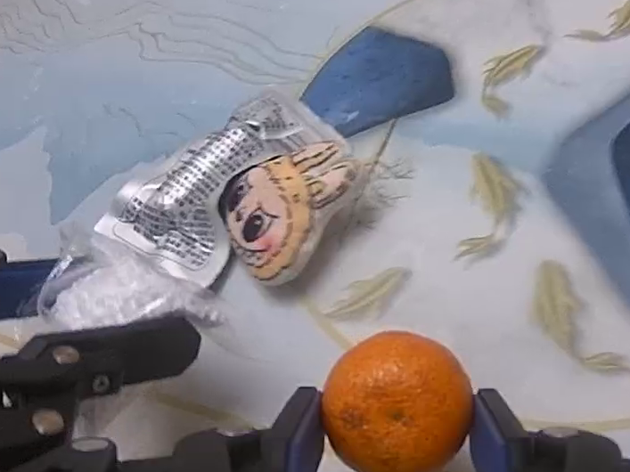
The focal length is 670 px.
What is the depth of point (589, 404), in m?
0.21
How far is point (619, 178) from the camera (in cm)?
25.6
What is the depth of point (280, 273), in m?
0.24
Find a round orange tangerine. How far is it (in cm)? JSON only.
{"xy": [397, 406], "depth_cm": 13.3}
